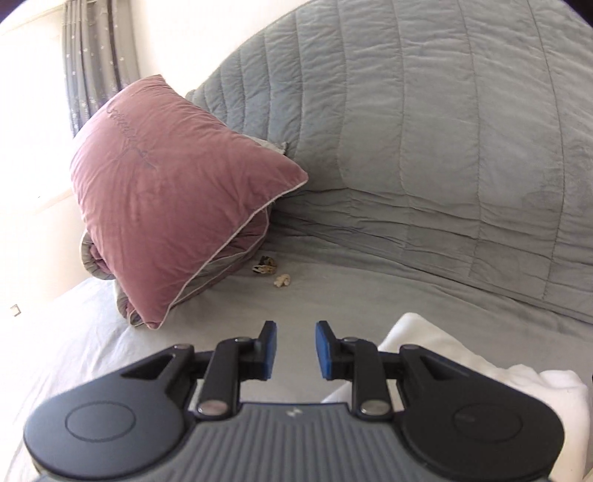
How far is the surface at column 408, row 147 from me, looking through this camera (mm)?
421 mm

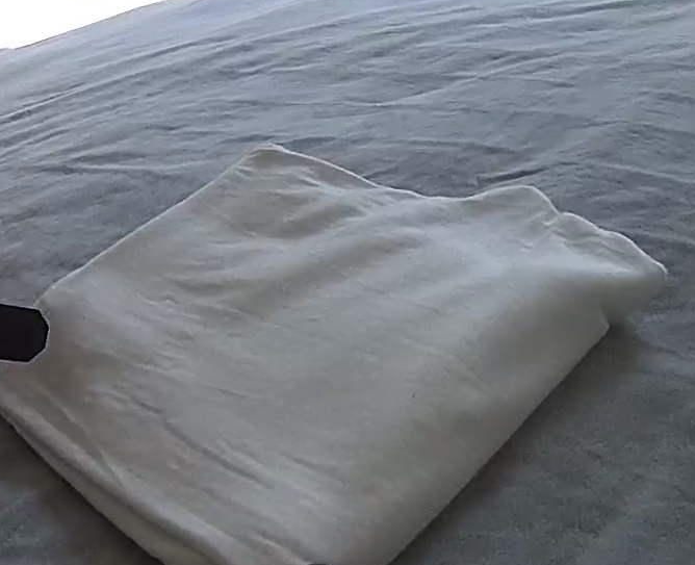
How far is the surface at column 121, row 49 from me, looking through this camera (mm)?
777 mm

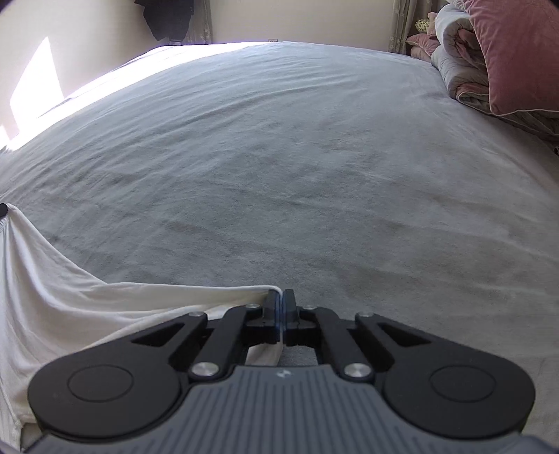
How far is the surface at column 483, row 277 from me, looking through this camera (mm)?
180 mm

